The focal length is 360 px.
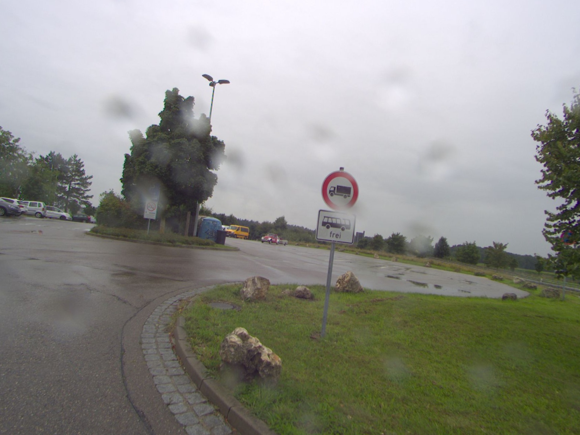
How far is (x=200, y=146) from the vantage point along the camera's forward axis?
1902cm

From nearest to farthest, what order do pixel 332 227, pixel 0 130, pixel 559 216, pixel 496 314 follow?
pixel 332 227 → pixel 559 216 → pixel 496 314 → pixel 0 130

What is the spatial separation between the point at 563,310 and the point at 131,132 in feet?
64.6

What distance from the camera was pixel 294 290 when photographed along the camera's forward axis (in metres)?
8.49

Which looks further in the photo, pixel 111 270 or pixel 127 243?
pixel 127 243

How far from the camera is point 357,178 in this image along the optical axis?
18.6 feet

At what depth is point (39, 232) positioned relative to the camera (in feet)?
53.2

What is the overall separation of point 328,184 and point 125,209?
20.2 metres

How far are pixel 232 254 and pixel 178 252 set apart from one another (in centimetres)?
299

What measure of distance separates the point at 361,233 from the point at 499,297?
9.55 metres

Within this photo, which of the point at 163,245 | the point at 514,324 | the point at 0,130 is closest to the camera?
the point at 514,324

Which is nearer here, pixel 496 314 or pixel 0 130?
pixel 496 314

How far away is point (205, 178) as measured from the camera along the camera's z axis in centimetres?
1820

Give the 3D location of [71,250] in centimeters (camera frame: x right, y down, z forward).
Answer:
(-687, 100, 1117)

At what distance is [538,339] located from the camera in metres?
7.22

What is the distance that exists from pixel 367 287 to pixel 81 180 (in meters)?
73.3

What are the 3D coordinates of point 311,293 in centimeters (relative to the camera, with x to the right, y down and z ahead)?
(51, 169, 828)

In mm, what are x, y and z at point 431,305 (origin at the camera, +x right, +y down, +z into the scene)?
(3330, 1989, 8404)

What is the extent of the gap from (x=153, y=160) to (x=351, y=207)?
14.8 metres

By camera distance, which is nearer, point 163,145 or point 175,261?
point 175,261

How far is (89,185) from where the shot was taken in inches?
2783

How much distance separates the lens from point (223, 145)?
19.5 m

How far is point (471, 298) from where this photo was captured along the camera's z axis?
1101cm
